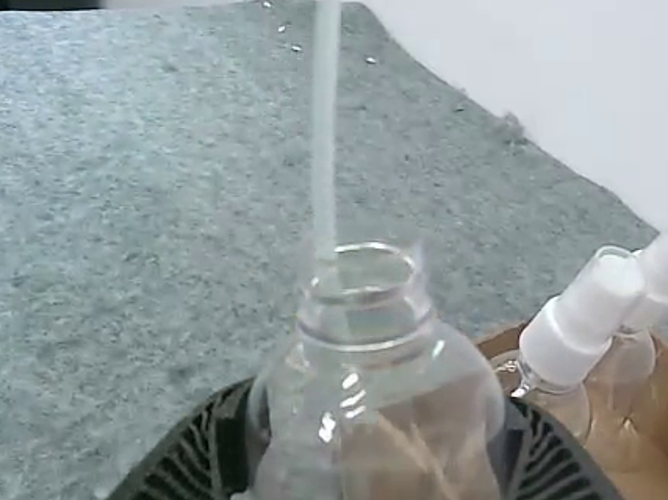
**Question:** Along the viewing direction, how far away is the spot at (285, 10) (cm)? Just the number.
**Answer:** 70

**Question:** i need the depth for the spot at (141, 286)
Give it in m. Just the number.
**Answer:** 0.37

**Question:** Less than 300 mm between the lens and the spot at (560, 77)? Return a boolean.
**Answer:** False

